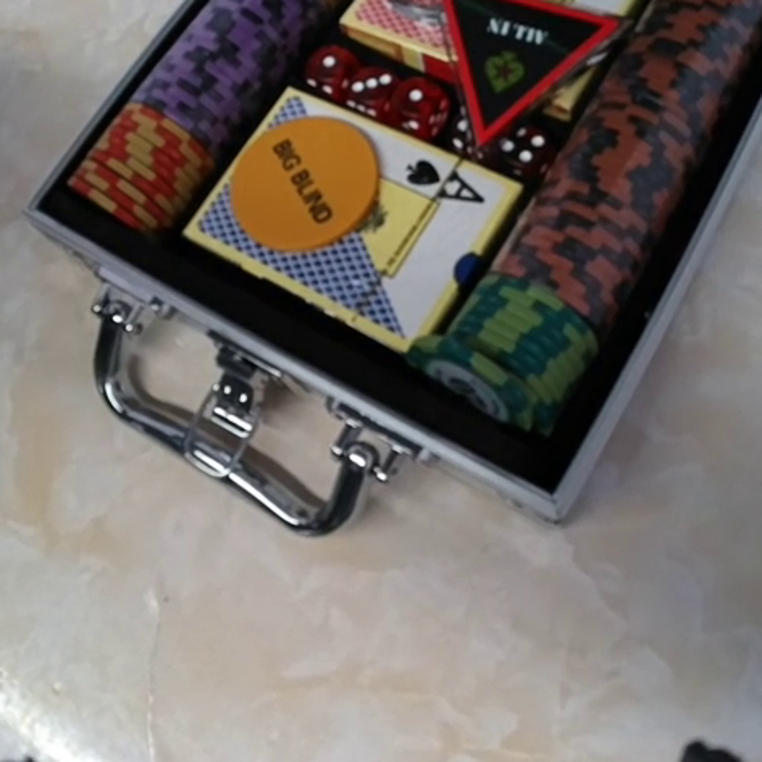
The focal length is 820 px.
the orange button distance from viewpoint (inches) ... 10
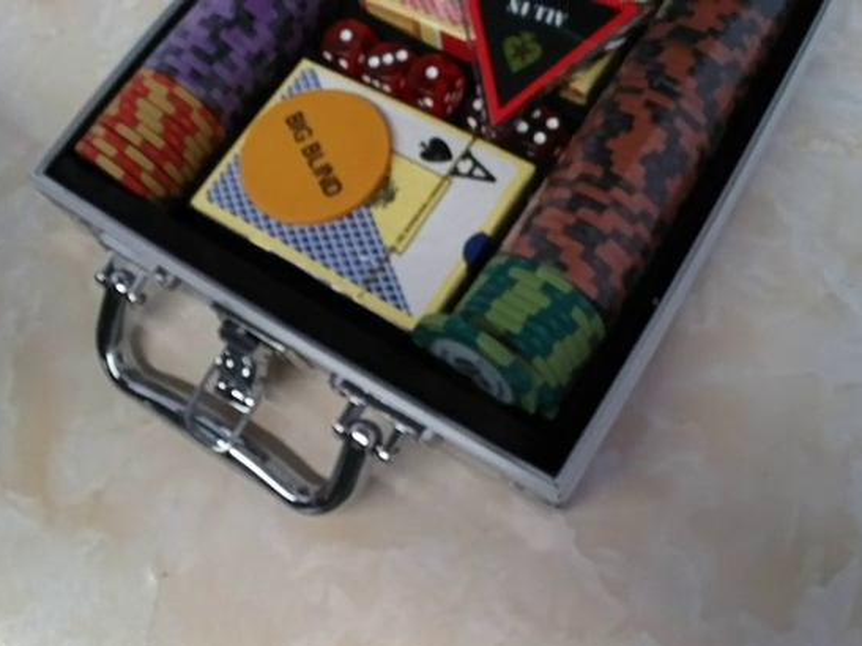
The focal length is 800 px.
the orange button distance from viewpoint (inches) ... 10
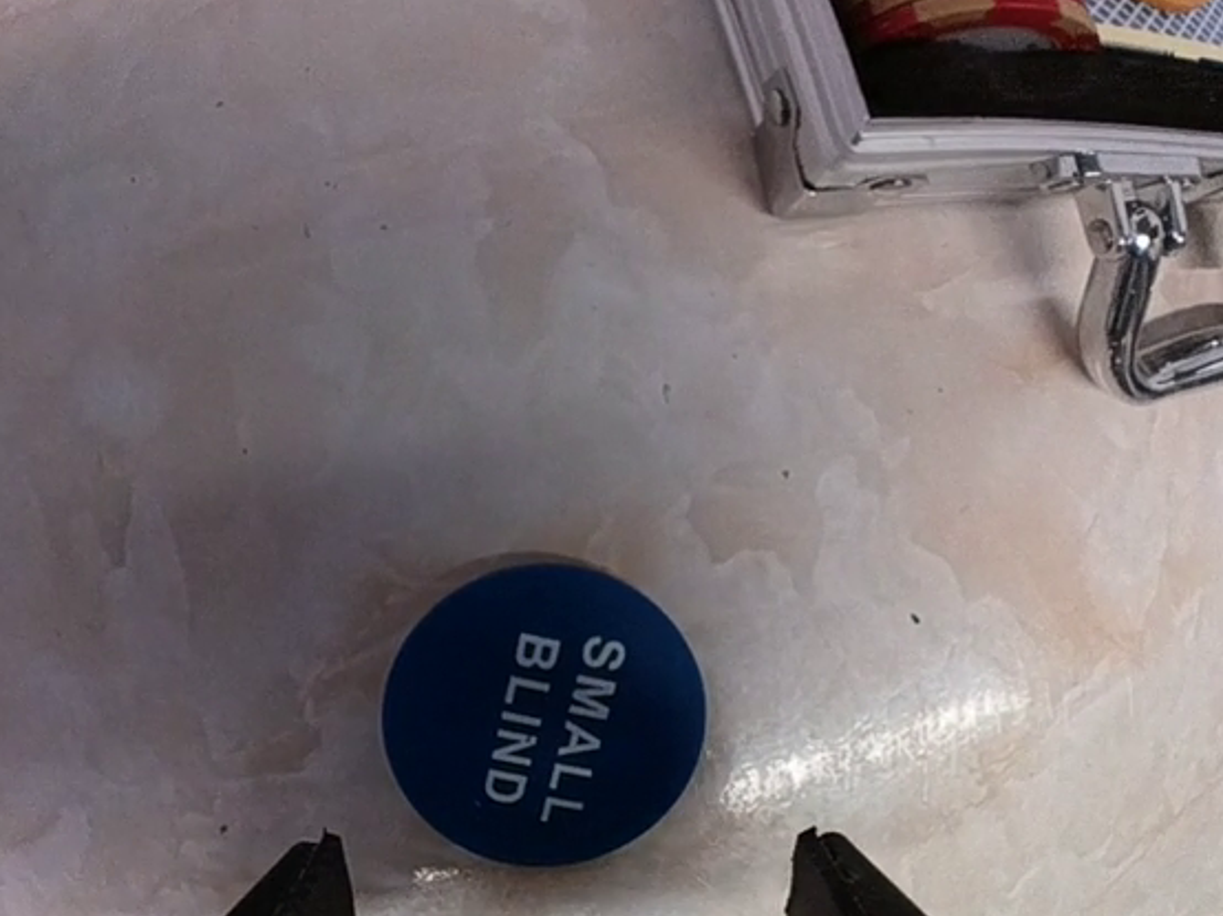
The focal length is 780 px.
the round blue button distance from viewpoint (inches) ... 4
